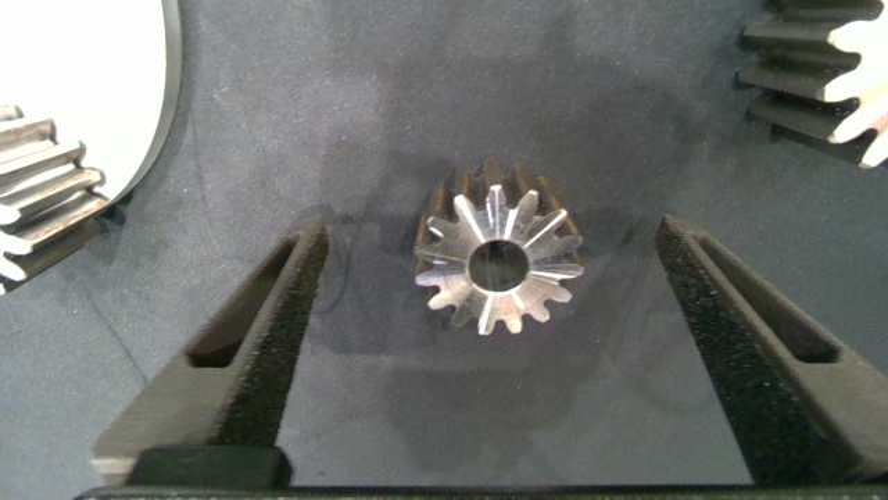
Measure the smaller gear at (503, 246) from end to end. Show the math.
True span ≈ 3.8 cm
Edge pixels: (427, 287), (567, 213)
Span in pixels = √((567 - 427)² + (287 - 213)²) = 158 px
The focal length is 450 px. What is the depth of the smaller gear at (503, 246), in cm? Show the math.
Distance from the camera = focal length × true span / span in pixels = 450 × 3.8 / 158 = 10.8 cm
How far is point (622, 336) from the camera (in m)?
0.152
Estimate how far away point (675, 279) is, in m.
0.117
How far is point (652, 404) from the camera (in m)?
0.167
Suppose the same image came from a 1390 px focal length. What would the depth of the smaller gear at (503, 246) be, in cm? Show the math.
Distance from the camera = focal length × true span / span in pixels = 1390 × 3.8 / 158 = 33.4 cm
